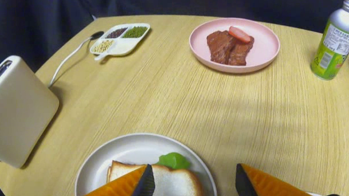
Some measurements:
The point at (204, 188) sits 0.20 m from the camera.
The point at (175, 82) sits 0.36 m from the camera.
The point at (225, 21) sits 0.43 m from the camera.
The point at (181, 129) sits 0.29 m from the camera.
The point at (149, 90) sits 0.35 m from the camera.
The point at (284, 187) sits 0.09 m from the camera.
The point at (225, 21) and the point at (284, 187) sit about 0.46 m from each other.
The camera sees the point at (302, 35) at a depth of 0.39 m.
